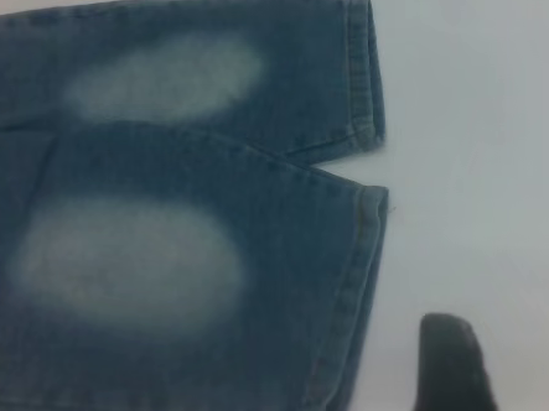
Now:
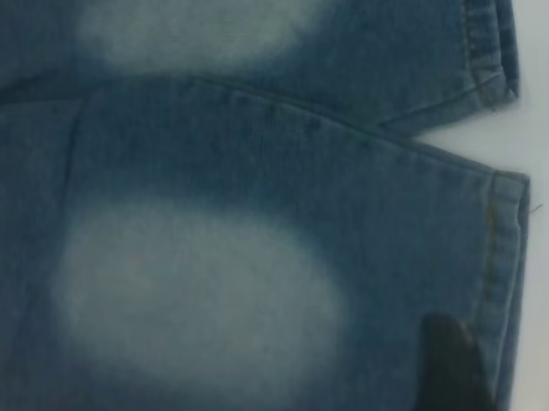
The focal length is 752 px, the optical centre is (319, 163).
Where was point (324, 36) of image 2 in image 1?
[249, 102]
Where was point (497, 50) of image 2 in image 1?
[370, 114]
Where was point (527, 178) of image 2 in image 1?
[387, 189]
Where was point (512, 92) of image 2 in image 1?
[379, 138]
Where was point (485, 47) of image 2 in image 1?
[362, 113]
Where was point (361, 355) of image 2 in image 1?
[256, 300]
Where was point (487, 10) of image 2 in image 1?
[365, 93]
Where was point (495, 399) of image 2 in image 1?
[354, 331]
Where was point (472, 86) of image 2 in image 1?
[352, 132]
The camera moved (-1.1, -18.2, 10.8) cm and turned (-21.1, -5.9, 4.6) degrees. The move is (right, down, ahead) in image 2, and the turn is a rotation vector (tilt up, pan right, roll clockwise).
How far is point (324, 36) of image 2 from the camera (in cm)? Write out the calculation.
Match in image 1: (249, 102)
Lens distortion: small
Corrected for the turn = (249, 102) rotated by (21.1, 5.9, -4.6) degrees = (307, -195)
Disparity in y = -195 − 36 = -231 px
Pixels from centre = -195 − 163 = -358 px
Depth = (focal length × move down − pixels from centre × move ahead) ÷ disparity = (752 × (-18.2) − (-358) × 10.8) ÷ (-231) = (-13686.4 − (-3866.4)) ÷ (-231) = -9820 ÷ (-231) = 42.5 cm
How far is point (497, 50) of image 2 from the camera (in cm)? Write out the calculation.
Match in image 1: (370, 114)
Lens distortion: small
Corrected for the turn = (370, 114) rotated by (21.1, 5.9, -4.6) degrees = (442, -196)
Disparity in y = -196 − 50 = -246 px
Pixels from centre = -196 − 163 = -359 px
Depth = (focal length × move down − pixels from centre × move ahead) ÷ disparity = (752 × (-18.2) − (-359) × 10.8) ÷ (-246) = (-13686.4 − (-3877.2)) ÷ (-246) = -9809.2 ÷ (-246) = 39.9 cm
